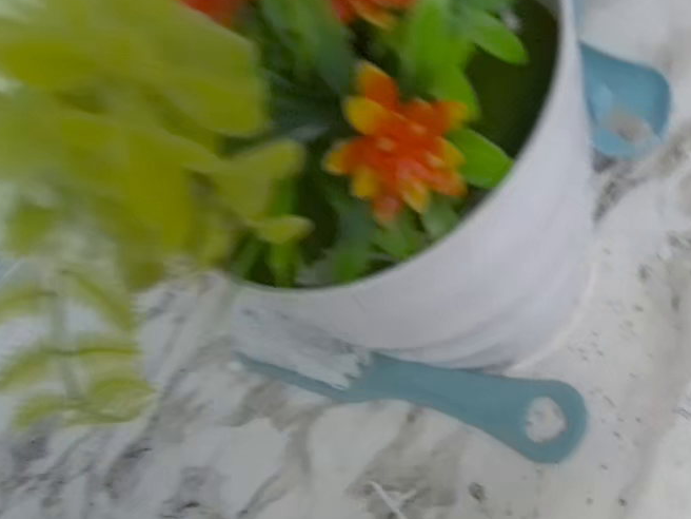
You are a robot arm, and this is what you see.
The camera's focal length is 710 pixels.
- the teal brush at (434, 391) observed depth: 11.3 in.
- depth to the spot at pixel (340, 179): 7.4 in.
- lens-to-spot at pixel (225, 143) distance: 7.1 in.
- d(the teal brush at (434, 391), the spot at pixel (672, 360)): 3.8 in.
- camera-to-spot at pixel (672, 360) distance: 9.7 in.
